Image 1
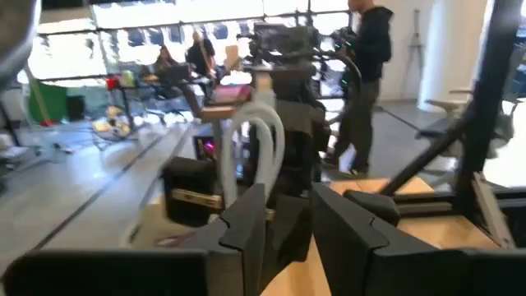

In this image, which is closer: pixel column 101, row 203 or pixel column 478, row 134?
pixel column 478, row 134

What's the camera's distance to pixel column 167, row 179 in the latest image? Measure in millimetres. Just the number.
220

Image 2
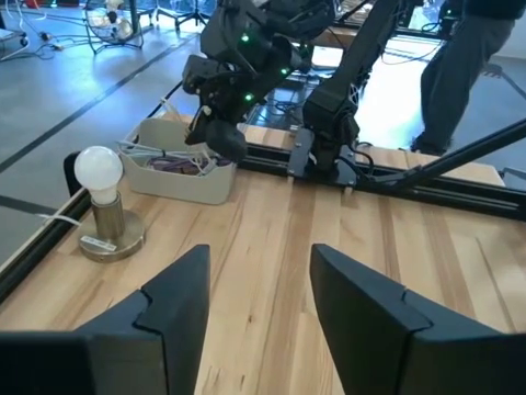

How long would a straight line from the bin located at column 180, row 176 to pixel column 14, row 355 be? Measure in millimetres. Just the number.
546

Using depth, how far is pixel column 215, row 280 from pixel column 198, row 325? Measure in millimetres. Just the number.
401

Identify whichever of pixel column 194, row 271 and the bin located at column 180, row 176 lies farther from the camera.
bin located at column 180, row 176

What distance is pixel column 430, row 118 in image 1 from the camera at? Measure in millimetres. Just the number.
3975

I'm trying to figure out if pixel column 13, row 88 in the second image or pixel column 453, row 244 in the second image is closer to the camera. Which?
pixel column 453, row 244 in the second image

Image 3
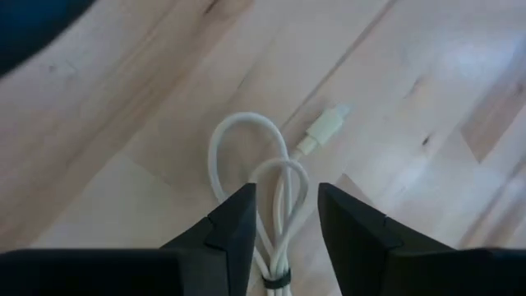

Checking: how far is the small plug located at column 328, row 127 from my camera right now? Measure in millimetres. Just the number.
127

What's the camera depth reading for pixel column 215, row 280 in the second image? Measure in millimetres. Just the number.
474

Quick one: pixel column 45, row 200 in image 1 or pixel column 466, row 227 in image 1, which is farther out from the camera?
pixel column 45, row 200 in image 1

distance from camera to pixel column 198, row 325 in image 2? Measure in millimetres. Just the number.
85

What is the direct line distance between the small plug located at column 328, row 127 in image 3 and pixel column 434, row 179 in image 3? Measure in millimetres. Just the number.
91

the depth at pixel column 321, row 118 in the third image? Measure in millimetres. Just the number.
125

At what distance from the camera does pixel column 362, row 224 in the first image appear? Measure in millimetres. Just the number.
69

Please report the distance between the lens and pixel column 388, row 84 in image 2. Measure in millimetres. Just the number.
3529

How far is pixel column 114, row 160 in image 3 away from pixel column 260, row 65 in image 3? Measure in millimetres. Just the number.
66

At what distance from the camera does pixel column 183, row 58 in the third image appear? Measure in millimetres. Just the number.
98

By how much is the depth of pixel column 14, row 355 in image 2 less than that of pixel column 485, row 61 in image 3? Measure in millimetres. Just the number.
129

